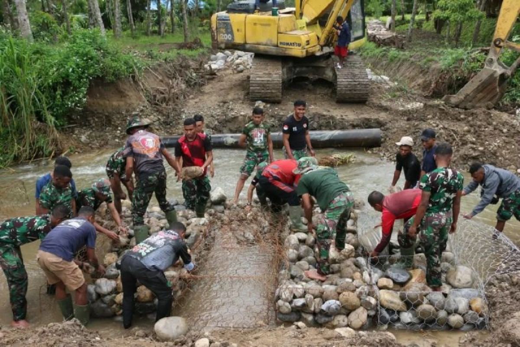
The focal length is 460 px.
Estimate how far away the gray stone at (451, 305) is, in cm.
448.8
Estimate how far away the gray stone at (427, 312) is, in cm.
444.5
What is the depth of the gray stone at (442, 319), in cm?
445.3
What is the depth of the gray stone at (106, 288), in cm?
487.5
